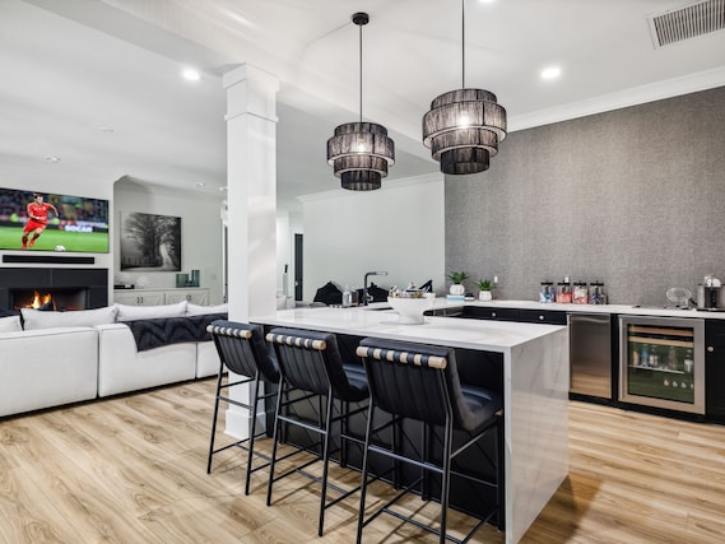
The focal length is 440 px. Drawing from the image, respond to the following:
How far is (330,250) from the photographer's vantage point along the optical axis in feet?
28.5

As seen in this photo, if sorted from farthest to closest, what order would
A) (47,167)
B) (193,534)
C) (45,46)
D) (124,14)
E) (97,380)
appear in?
(47,167), (97,380), (45,46), (124,14), (193,534)

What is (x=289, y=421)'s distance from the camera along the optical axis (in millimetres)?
2371

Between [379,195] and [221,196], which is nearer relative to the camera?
[379,195]

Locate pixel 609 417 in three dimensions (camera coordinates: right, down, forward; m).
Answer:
(2.04, 1.20, 3.60)

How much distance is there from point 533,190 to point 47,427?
4.97m

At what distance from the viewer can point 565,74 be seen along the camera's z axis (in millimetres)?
3796

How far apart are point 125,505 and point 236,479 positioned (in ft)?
1.84

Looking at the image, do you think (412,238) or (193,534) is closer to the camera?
(193,534)

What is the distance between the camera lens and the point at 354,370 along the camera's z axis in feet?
8.18

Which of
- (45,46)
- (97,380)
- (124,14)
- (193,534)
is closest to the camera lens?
(193,534)

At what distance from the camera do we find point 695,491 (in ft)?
7.72

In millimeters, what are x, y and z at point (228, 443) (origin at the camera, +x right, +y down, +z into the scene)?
(-931, 1200, 3074)

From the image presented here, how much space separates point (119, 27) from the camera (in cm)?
256

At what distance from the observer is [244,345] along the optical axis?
2.47 metres

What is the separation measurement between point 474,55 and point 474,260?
240cm

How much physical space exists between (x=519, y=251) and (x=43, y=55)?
15.3 feet

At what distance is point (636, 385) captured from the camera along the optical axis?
3.71 m

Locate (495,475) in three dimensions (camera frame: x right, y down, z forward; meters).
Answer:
(0.63, 0.97, 2.08)

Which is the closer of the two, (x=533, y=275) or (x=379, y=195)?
(x=533, y=275)

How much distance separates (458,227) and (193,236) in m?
6.10

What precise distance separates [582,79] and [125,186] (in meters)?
7.67

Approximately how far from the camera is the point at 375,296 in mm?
7111
